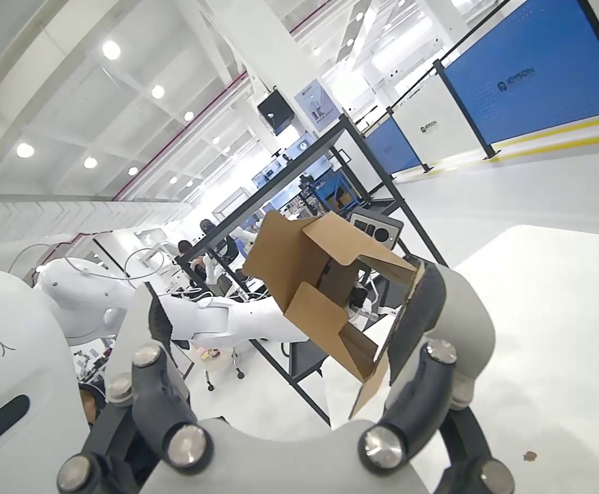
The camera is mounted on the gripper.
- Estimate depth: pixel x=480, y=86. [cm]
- ~193.4 cm
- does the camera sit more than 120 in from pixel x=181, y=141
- Yes
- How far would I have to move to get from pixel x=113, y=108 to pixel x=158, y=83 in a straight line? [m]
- ~0.873 m
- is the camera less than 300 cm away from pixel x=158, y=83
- No
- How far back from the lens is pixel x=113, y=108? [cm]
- ~437.3 cm
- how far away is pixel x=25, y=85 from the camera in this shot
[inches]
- ~128.4 in
